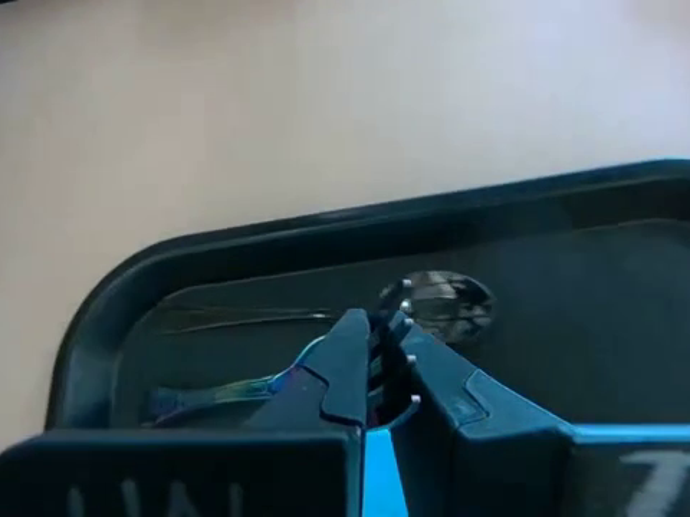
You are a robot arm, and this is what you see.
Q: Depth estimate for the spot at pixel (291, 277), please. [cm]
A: ~26.0 centimetres.
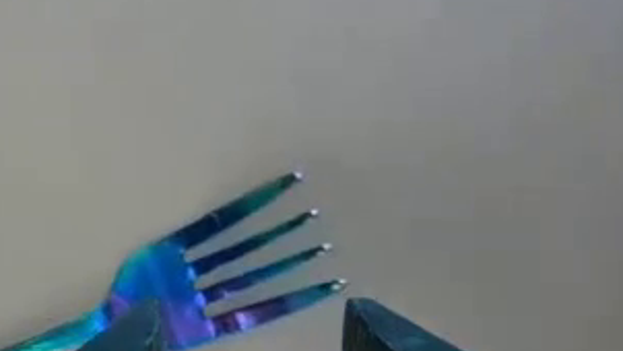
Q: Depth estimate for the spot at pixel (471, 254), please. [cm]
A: ~13.1 centimetres.
